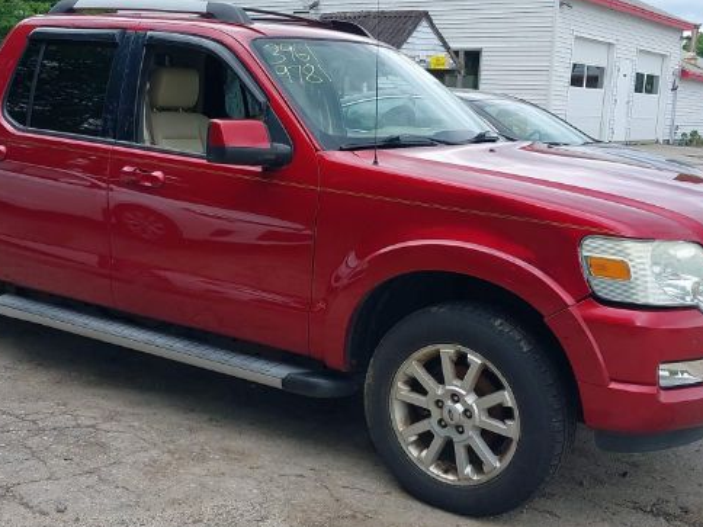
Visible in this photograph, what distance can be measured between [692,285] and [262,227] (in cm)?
176

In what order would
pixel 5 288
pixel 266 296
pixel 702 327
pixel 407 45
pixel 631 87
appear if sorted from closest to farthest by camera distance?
pixel 702 327 < pixel 266 296 < pixel 5 288 < pixel 407 45 < pixel 631 87

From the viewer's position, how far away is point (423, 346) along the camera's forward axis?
3.83 metres

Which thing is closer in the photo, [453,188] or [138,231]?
[453,188]

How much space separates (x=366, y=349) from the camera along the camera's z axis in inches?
166

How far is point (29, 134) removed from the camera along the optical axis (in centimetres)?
503

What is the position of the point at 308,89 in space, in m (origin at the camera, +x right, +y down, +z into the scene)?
(-0.20, -0.79, 4.43)

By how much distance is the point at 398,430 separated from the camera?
155 inches

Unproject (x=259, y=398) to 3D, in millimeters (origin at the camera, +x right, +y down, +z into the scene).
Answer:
(-489, 714, 5142)

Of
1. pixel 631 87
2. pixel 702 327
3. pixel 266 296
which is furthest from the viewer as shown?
pixel 631 87

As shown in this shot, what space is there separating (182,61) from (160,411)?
175cm

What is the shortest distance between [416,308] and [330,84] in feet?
3.87

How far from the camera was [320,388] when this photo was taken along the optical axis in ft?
13.4

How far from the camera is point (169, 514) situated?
3722 millimetres

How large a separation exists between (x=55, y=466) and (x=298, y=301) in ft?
4.11

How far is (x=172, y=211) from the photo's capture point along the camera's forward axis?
4475mm

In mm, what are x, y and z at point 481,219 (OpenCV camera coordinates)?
(490, -165, 3705)

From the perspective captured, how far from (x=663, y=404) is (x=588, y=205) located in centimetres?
75

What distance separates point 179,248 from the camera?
14.7ft

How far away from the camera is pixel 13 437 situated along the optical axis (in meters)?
4.42

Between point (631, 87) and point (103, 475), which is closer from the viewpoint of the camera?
point (103, 475)

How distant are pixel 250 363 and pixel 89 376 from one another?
1.48 meters

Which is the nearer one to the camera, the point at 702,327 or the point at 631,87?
the point at 702,327
